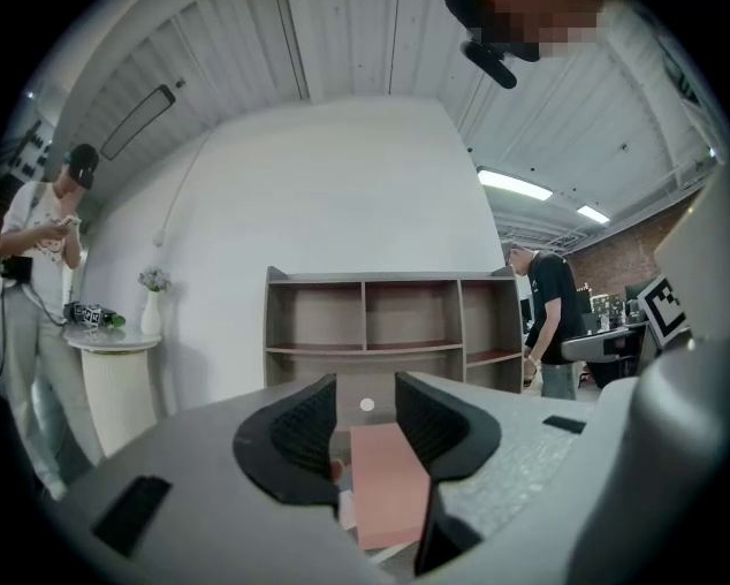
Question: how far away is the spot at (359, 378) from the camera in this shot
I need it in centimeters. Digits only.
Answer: 60.1

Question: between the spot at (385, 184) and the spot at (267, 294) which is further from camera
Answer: spot at (385, 184)

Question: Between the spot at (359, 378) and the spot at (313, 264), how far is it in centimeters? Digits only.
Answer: 47.5

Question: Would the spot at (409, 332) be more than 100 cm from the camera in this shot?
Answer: Nope

